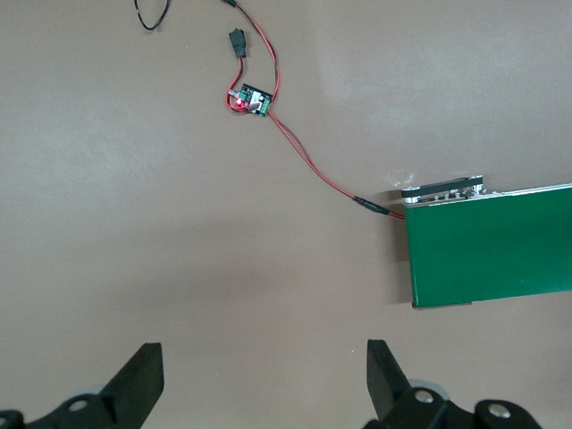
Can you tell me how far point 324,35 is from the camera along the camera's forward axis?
0.510 m

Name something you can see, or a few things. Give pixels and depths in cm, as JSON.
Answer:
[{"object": "small circuit board", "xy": [251, 101], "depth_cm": 52.8}]

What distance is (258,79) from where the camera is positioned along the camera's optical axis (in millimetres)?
529

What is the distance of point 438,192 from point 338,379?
366 millimetres

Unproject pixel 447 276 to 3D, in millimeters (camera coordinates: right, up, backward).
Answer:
(226, -83, -491)

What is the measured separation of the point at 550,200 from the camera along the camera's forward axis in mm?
462

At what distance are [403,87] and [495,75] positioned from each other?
13.3 cm

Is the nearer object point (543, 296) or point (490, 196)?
point (490, 196)

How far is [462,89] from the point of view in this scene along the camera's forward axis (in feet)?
1.672

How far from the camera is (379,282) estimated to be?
57.3cm

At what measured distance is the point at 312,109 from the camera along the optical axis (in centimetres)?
53.1

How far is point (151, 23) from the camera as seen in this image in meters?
0.525

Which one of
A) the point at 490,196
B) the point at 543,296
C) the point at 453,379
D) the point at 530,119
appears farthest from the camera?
the point at 453,379

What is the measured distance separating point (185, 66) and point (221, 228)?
0.852 ft

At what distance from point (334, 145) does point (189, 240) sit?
287mm

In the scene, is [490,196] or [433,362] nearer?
[490,196]

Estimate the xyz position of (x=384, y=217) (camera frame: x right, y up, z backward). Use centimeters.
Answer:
(15.3, 0.1, -55.3)

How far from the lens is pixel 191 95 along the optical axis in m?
0.540
